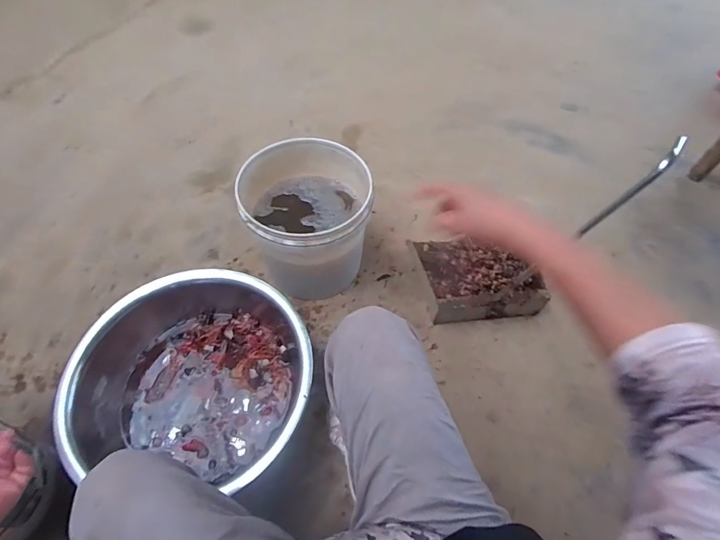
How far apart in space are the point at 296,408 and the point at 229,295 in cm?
45.6

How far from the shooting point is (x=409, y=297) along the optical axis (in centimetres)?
104.6

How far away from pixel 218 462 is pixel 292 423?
0.673 feet

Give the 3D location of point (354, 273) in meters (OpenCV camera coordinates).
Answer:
(-0.014, 0.010, 1.077)

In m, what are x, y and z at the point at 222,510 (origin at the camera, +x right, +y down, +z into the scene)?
(-0.166, 0.291, 0.492)

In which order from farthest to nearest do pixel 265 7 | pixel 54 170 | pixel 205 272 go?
1. pixel 265 7
2. pixel 54 170
3. pixel 205 272

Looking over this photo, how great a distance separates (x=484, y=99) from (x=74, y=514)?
1.543 m

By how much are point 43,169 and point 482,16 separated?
7.265ft

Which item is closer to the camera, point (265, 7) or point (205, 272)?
point (205, 272)

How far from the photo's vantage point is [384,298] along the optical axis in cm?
106.3

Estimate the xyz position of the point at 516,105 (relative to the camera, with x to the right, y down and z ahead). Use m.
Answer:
(0.549, -0.579, 1.428)

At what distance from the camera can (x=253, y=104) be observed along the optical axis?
56.64 inches

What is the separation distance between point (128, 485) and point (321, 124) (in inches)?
49.32

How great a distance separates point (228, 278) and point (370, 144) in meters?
0.752

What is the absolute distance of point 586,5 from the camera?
2203 millimetres

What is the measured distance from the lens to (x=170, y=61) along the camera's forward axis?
1.693 meters

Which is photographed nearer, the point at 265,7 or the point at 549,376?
the point at 549,376

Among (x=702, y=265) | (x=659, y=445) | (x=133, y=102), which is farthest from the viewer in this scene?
(x=133, y=102)

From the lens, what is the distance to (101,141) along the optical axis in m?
1.444

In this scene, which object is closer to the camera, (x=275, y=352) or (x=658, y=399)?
(x=658, y=399)

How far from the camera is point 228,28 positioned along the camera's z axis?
6.197 ft

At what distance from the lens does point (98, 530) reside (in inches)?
16.72

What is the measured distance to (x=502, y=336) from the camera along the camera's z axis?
100.5 cm
